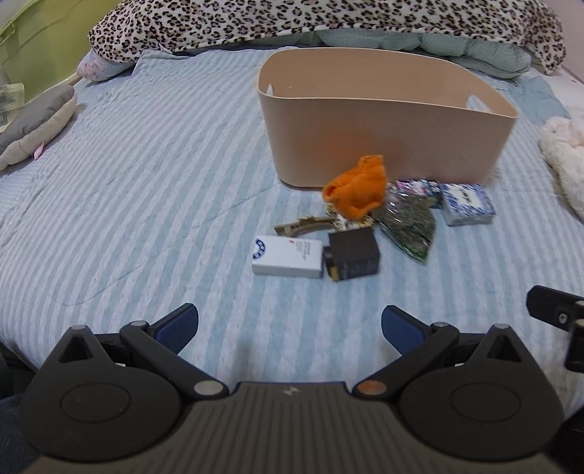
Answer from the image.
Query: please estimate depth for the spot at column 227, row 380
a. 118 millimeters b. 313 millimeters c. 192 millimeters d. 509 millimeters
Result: c
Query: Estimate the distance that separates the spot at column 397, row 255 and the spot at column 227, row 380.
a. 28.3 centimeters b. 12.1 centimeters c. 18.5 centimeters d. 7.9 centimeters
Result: c
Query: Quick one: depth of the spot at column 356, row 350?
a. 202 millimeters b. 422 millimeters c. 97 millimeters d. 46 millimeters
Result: a
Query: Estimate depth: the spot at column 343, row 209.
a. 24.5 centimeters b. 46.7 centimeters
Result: a
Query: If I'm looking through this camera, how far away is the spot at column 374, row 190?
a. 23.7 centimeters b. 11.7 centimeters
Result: a
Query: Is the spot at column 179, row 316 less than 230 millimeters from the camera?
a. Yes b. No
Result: a
